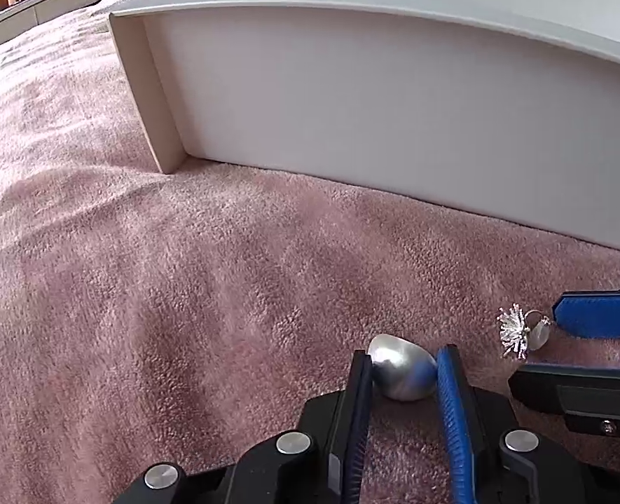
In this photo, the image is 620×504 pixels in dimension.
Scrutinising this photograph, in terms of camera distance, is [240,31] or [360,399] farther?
[240,31]

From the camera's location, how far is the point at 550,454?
6.6 cm

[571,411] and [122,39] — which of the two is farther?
[122,39]

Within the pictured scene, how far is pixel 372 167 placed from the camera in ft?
0.616

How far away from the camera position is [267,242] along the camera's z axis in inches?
6.75

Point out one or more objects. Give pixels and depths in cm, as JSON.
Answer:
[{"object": "white storage box", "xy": [450, 135], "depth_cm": 15.7}, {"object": "pink plush blanket", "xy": [43, 296], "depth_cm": 15.6}, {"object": "smooth silver drop-shaped earring", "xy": [402, 366], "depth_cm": 11.7}]

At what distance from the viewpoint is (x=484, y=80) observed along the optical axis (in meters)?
0.131

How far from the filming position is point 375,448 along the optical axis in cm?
11.3

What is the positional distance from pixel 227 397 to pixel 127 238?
9.0cm

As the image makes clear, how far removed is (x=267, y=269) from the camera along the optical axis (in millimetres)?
161

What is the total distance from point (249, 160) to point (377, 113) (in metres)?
0.079

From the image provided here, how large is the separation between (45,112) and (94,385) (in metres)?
0.264

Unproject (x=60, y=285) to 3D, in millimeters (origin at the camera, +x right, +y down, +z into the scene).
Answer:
(-107, 14, 160)

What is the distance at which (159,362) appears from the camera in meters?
0.135

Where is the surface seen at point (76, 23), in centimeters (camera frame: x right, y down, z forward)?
(-34.5, -30.9, 47.6)

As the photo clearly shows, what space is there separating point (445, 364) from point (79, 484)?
0.387 feet

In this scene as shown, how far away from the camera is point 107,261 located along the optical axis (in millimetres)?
168

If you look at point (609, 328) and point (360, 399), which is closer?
point (360, 399)
